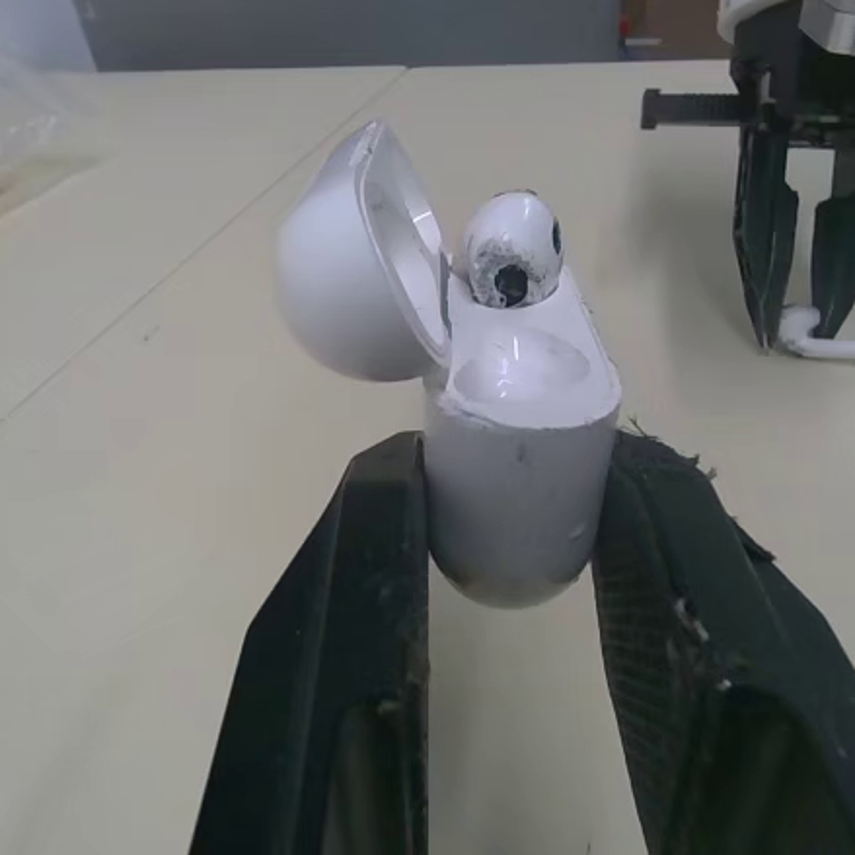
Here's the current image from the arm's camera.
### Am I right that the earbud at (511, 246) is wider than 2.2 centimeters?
no

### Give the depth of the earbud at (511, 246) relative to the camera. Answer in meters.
0.083 meters

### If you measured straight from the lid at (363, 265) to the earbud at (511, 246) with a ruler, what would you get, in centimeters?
2.0 centimeters

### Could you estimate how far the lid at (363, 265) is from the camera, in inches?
2.7 inches

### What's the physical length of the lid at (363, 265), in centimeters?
2.8 centimeters

